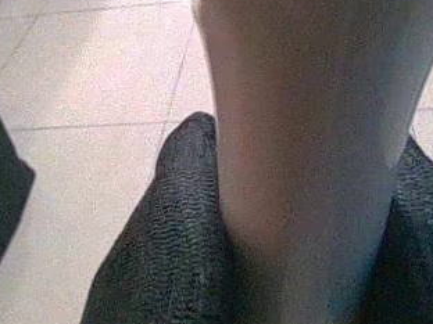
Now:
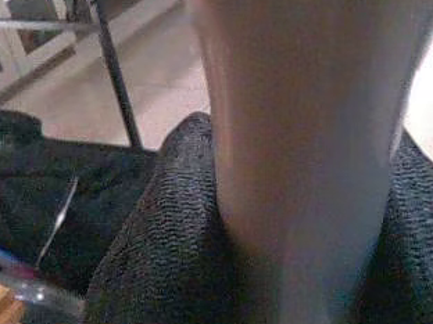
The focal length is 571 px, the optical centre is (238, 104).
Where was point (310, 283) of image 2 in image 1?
on the gripper
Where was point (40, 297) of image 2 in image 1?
out of view
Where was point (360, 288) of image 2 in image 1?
on the gripper
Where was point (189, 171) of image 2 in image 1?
on the gripper
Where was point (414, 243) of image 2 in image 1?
on the gripper
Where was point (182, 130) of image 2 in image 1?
on the gripper
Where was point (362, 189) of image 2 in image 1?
on the gripper
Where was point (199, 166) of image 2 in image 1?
on the gripper
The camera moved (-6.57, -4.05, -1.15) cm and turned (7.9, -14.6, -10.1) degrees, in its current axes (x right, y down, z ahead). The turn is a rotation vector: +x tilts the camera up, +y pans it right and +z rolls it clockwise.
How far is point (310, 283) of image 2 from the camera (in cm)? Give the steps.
Match in image 1: it moves with the camera, so can't triangulate
Depth by eye: about 6.5 cm
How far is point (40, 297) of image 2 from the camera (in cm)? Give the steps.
Match in image 1: out of view, so can't triangulate
Depth by eye: about 87.0 cm
